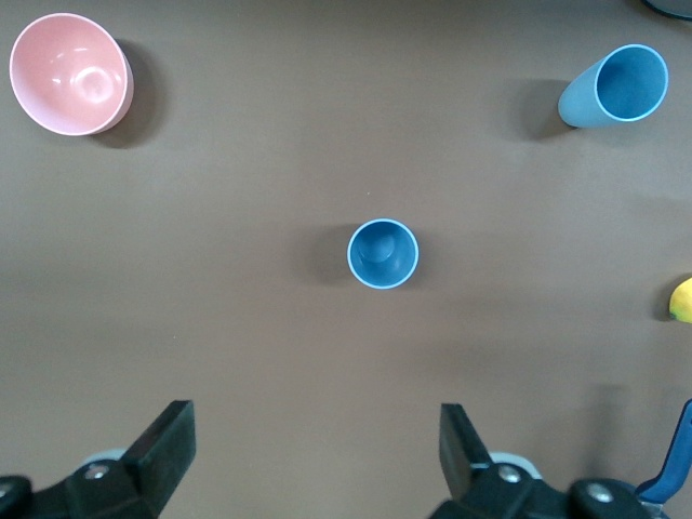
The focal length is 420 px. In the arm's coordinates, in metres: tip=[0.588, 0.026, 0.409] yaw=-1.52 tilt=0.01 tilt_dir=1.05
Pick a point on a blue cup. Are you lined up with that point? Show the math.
Blue cup: pixel (383, 248)
Going straight down, the gripper lands at: (339, 271)
Error right in the image ~ 0.059 m
Error up in the image ~ 0.031 m
Image right, in the arm's axes = (cos(yaw), sin(yaw)) = (cos(-1.52), sin(-1.52)) = (0.051, -0.999)
Image up, in the arm's axes = (-sin(yaw), cos(yaw)) = (0.999, 0.051)
Move = error right * image right + error up * image up = 0.059 * (0.051, -0.999) + 0.031 * (0.999, 0.051) = (0.034, -0.057) m
Goal = tip + move = (0.588, 0.026) + (0.034, -0.057) = (0.622, -0.031) m
Distance to move = sqrt(0.034**2 + (-0.057)**2) = 0.066 m
Lined up (within 0.02 m)? 0.066 >= 0.02, so no
